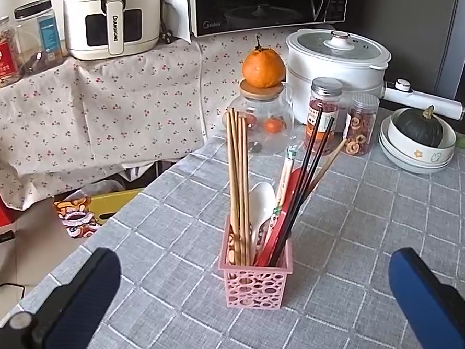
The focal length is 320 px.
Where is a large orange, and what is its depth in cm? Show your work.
Position in the image: (263, 68)
Opposite edges: (247, 56), (281, 81)
Size in pixels = √((281 - 247)² + (81 - 56)²) = 42 px
Physical size ≈ 7.6 cm
Distance = focal length · physical size / size in pixels = 320 · 7.6 / 42 = 57.9 cm
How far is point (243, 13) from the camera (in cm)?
69.3
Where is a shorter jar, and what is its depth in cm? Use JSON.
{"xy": [364, 104], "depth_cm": 57.4}
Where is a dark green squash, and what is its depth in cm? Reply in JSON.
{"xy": [419, 125], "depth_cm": 55.2}
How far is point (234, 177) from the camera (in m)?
0.35
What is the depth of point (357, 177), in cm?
58.1
